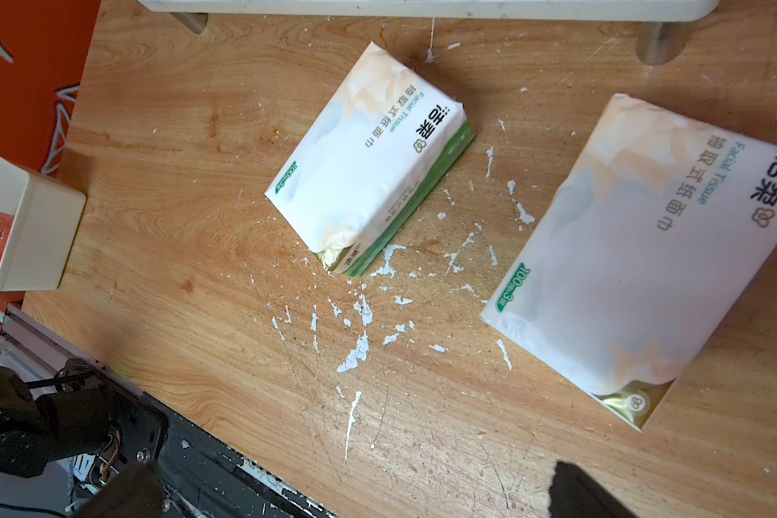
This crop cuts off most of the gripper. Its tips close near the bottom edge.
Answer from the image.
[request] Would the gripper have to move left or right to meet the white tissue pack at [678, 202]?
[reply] Right.
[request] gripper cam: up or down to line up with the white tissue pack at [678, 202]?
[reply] Up.
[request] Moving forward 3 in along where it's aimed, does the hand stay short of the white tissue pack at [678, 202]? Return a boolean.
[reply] True
